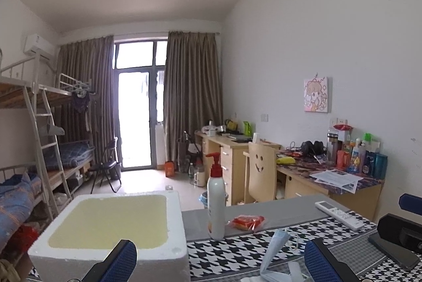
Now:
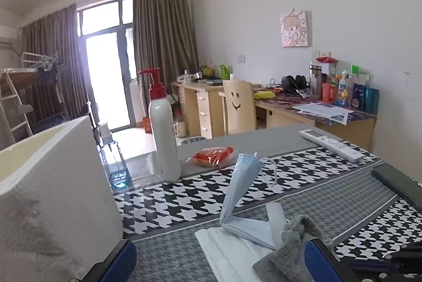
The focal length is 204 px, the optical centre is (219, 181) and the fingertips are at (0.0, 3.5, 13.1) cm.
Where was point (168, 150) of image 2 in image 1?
[219, 216]
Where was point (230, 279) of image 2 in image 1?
out of view
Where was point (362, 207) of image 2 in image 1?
[356, 266]
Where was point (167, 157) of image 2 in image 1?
[218, 221]
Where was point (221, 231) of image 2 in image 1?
[259, 279]
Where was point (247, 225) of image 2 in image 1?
[276, 276]
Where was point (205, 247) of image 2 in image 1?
out of view
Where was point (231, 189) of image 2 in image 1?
[269, 253]
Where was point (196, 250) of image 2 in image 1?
out of view
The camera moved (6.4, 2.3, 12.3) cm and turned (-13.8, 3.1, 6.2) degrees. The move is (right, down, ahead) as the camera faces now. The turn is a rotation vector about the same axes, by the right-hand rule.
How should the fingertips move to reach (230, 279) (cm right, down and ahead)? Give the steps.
In image 1: out of view, so can't triangulate
Estimated depth ≈ 18.6 cm
Right of the camera ≈ 1.1 cm
Down from the camera ≈ 9.7 cm
From the fingertips = (right, down, depth) - fingertips = (1.1, 9.7, 18.6) - (0.0, 3.5, 13.1) = (1.1, 6.2, 5.5) cm
Between the fingers? no
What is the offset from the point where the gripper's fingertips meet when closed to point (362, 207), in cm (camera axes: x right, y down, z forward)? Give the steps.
In image 1: (356, 266)
Lens distortion: too large to triangulate
Estimated depth ≈ 26.4 cm
Right of the camera ≈ 22.5 cm
Down from the camera ≈ 4.1 cm
From the fingertips = (right, down, depth) - fingertips = (22.5, 4.1, 26.4) - (0.0, 3.5, 13.1) = (22.5, 0.6, 13.3) cm
Between the fingers? no
